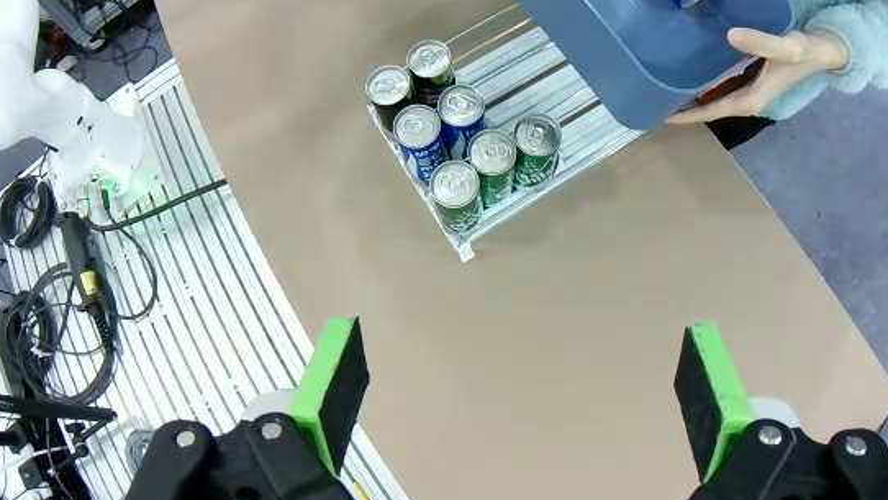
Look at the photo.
### Looking at the green can at pixel 454,181, how wide is it?
A) 10 cm
B) 5 cm
C) 2 cm
D) 21 cm
B

### please estimate depth for the blue can at pixel 418,127
A) 63 cm
B) 124 cm
A

### distance camera the green can at pixel 454,181
A) 29 cm
B) 61 cm
B

